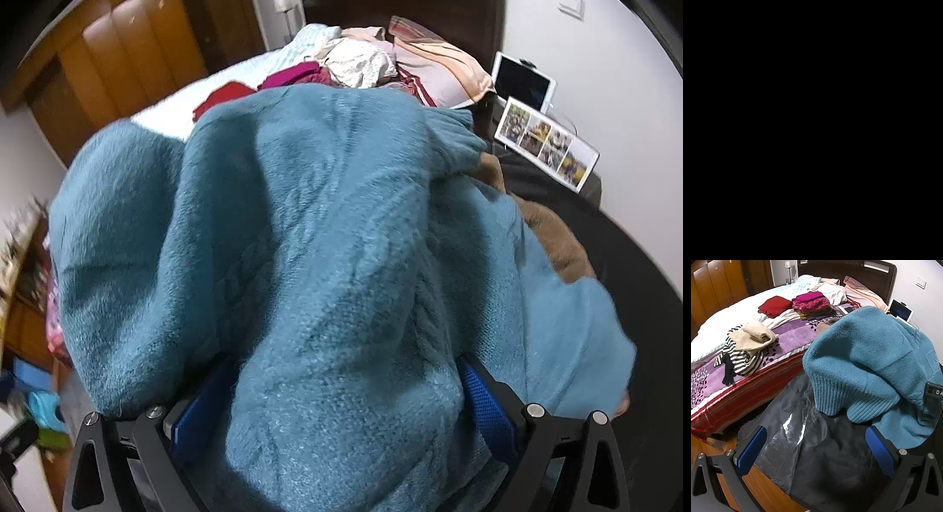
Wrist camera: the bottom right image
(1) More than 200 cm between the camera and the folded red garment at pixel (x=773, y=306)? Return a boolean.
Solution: False
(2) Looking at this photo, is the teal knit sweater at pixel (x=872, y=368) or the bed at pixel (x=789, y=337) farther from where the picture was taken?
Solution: bed
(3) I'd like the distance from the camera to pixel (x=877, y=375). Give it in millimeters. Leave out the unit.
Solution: 179
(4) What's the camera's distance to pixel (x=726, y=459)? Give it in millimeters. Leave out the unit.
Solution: 51
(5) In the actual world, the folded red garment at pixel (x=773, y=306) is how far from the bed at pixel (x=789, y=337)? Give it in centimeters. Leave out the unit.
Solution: 42.2
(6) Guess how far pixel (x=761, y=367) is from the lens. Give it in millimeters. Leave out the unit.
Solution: 678
